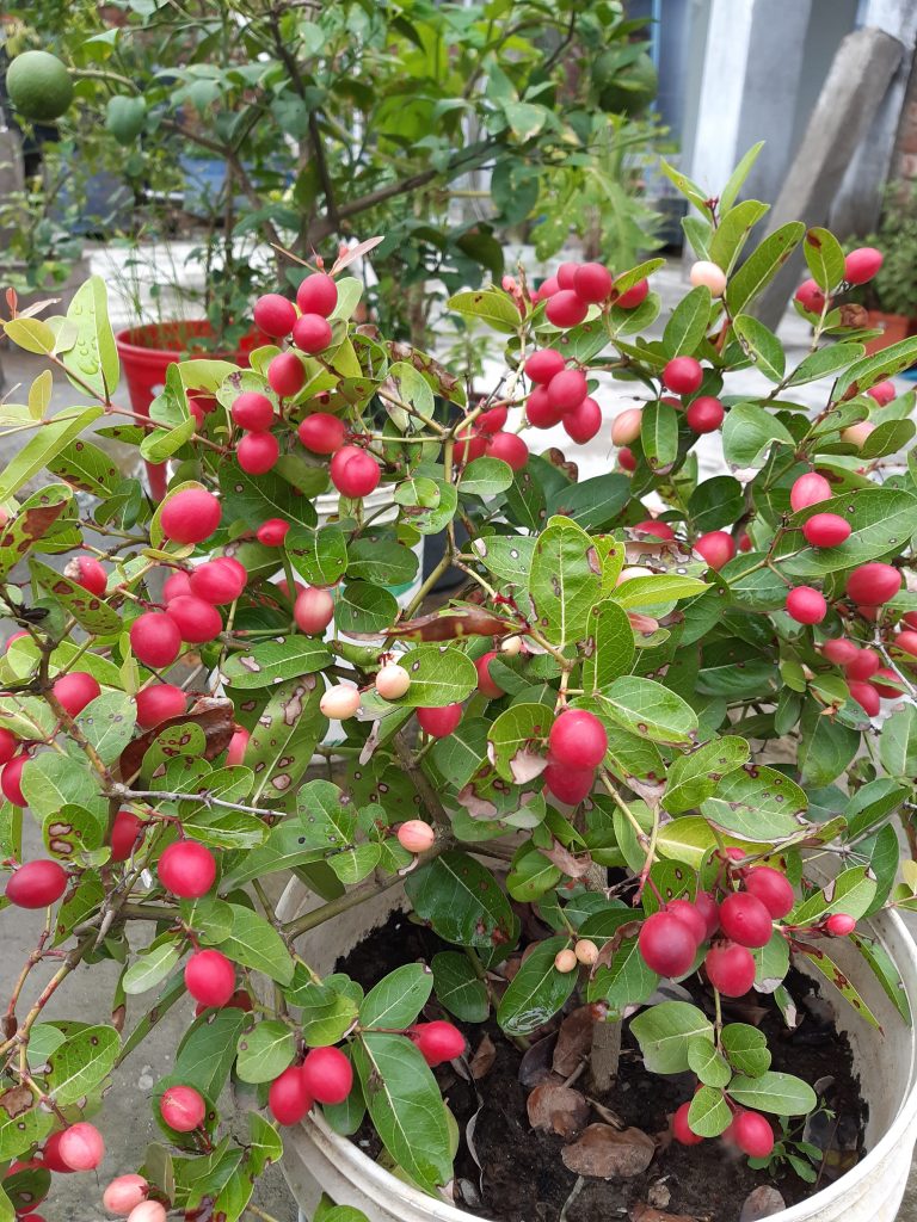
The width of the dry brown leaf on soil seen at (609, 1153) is 0.025 metres.
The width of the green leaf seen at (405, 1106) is 0.029 metres.
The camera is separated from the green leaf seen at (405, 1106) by 0.608 metres.
